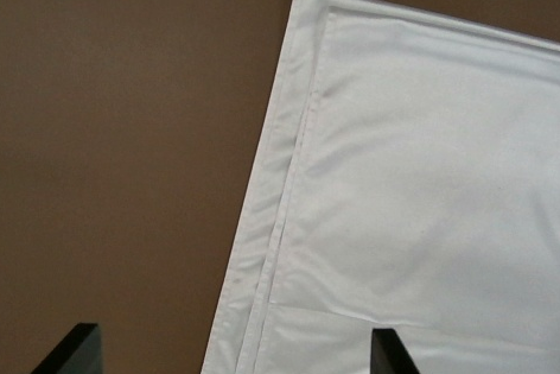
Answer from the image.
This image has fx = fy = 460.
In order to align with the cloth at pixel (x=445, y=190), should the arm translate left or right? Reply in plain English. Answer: The lateral correction needed for the cloth at pixel (x=445, y=190) is to the right.
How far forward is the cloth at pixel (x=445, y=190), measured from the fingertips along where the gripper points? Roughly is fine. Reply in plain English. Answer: Ignoring sideways offset, the cloth at pixel (x=445, y=190) is ahead of the fingertips along the gripper's axis by 38 centimeters.
